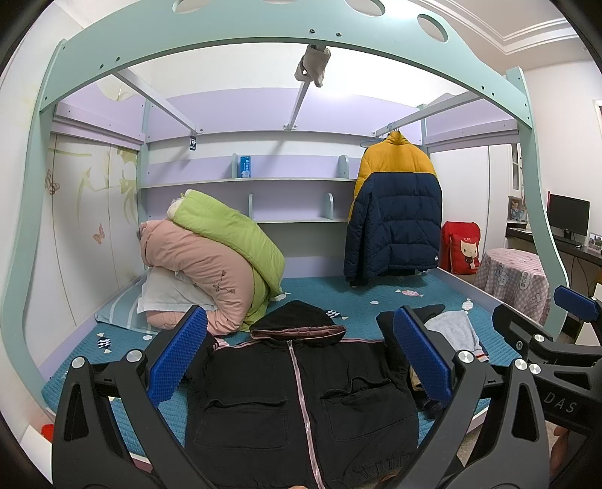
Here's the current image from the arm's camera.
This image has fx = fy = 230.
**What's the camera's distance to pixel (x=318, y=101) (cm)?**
about 131.6 cm

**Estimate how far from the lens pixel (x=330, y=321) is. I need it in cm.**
about 85.4 cm

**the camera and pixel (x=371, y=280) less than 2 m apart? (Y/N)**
Y

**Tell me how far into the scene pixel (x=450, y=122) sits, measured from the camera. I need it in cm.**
about 107.3 cm

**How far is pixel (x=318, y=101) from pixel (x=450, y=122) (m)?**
about 0.870 m

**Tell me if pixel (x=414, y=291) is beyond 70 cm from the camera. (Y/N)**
Y

